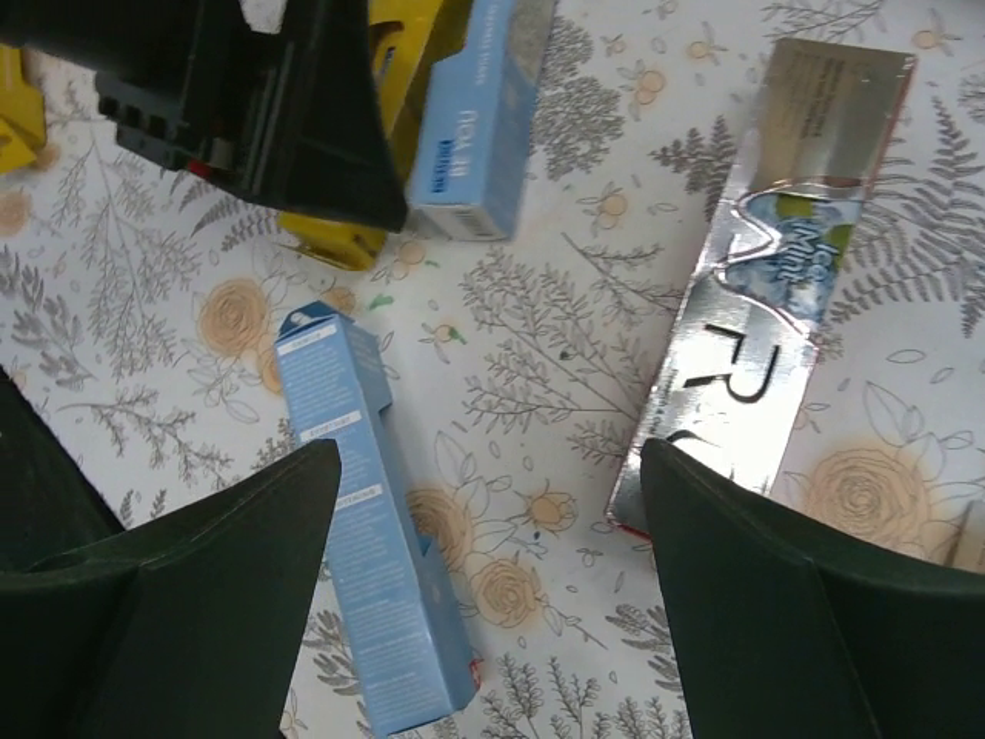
Gripper needs to go left or right to reach the mirrored silver carton near x=727, y=396?
right
Quick one: is the light blue carton near x=411, y=653 leftward of the tool tip?
Yes
Could you tell me how far to the left or right the light-blue carton near x=473, y=145 is from the fingers (centimetres)?
left 0.7
